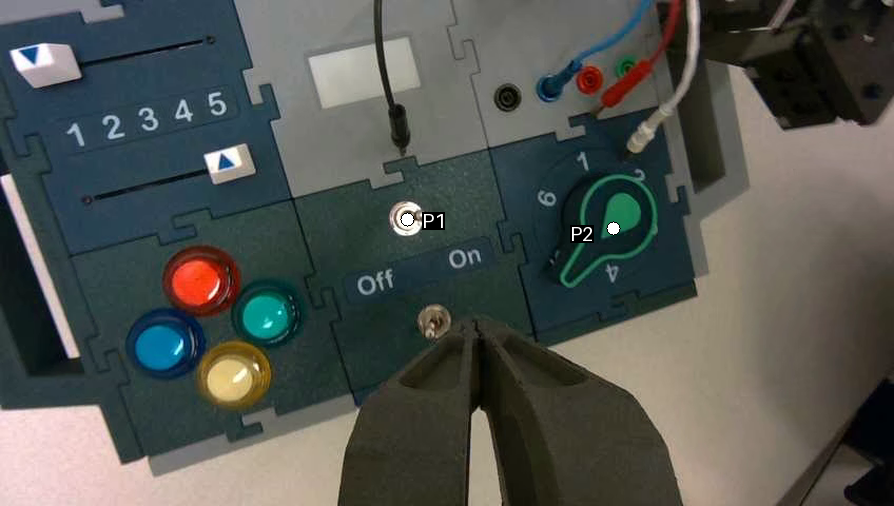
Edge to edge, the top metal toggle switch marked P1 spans 1.8 cm.
